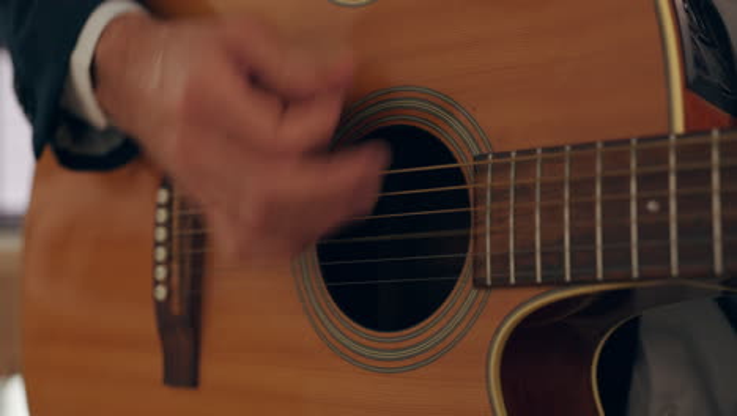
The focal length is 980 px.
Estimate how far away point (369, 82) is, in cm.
46.3
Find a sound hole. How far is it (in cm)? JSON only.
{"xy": [402, 241], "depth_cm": 48.4}
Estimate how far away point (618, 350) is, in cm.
44.7
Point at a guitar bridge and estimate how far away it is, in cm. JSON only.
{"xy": [178, 286], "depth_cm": 52.5}
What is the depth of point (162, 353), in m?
0.53
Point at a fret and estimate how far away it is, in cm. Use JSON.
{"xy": [717, 205], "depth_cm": 35.8}
